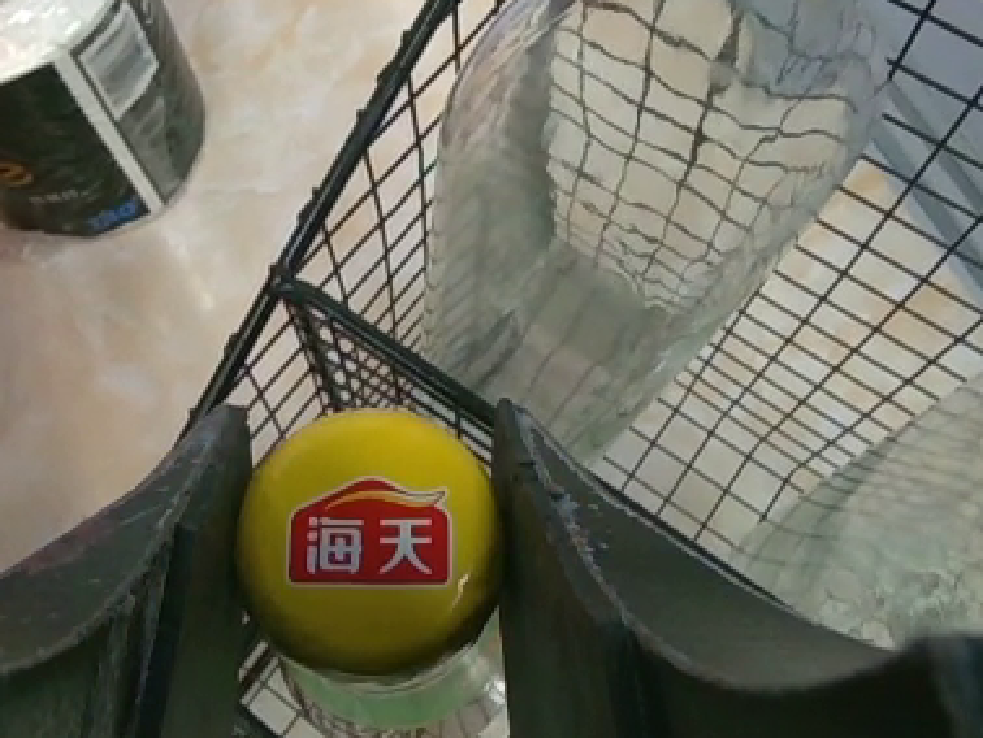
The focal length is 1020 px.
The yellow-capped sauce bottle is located 3.2 centimetres from the end effector's fingertips.
